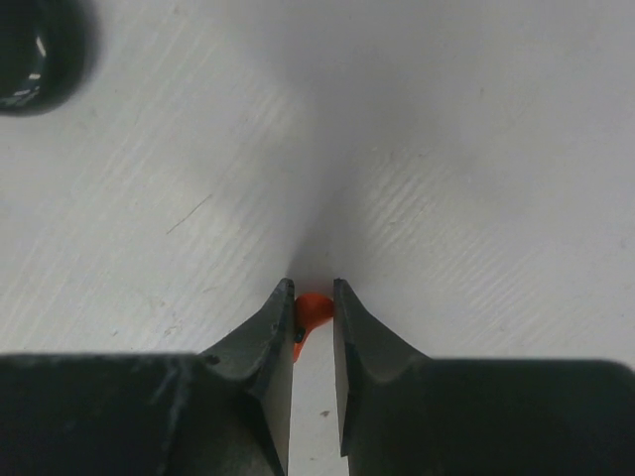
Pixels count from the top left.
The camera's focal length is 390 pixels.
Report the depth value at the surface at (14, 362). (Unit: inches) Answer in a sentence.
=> That's 1.4 in.
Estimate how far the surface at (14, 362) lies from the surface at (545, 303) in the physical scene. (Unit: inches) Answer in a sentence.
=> It comes to 6.7 in.
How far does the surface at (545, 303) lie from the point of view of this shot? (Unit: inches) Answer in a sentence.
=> I'd estimate 6.1 in.
